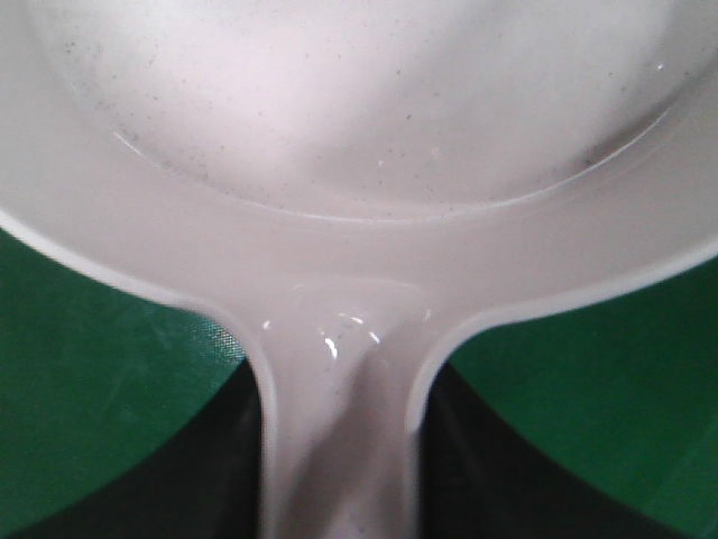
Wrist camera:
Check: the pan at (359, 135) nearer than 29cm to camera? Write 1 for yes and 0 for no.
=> 1
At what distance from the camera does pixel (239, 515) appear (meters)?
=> I'd say 0.061m.
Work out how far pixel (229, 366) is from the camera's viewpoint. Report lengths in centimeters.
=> Depth: 20.5cm.
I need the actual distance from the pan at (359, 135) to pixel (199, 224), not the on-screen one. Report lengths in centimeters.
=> approx 5.2cm
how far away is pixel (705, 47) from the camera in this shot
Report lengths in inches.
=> I'd estimate 5.1in.
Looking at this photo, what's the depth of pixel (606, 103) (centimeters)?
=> Maybe 15.1cm.
